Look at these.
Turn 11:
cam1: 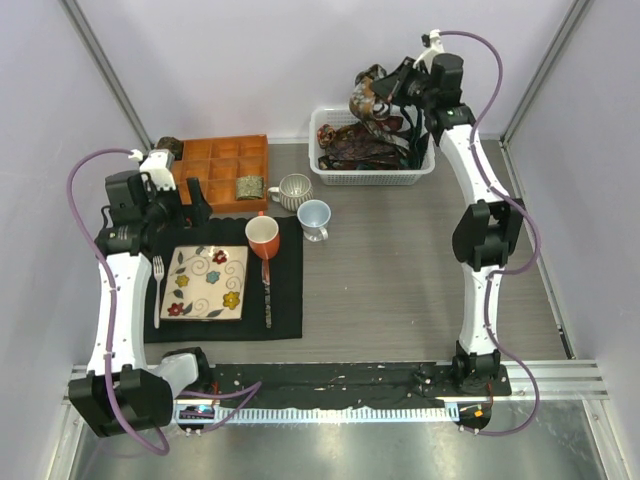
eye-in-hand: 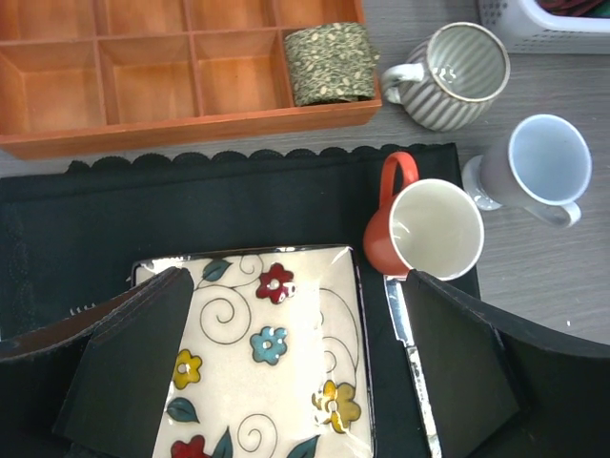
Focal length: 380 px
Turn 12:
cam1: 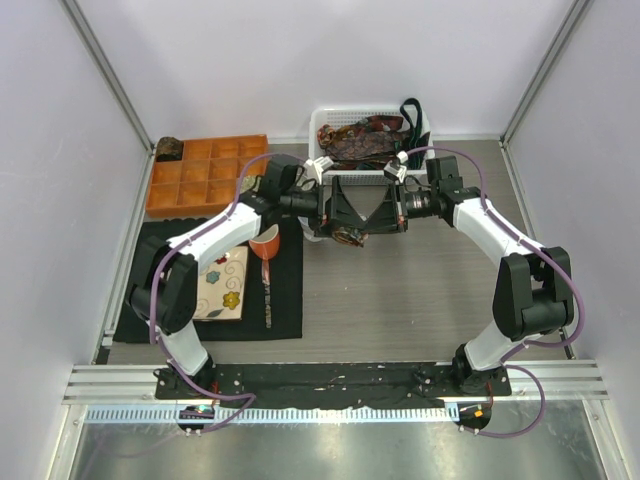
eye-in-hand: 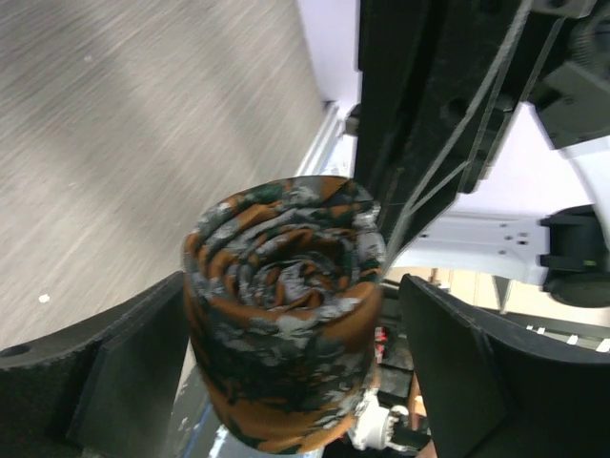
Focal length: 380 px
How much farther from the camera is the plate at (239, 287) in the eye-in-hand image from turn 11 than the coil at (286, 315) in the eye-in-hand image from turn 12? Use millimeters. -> 257 mm.
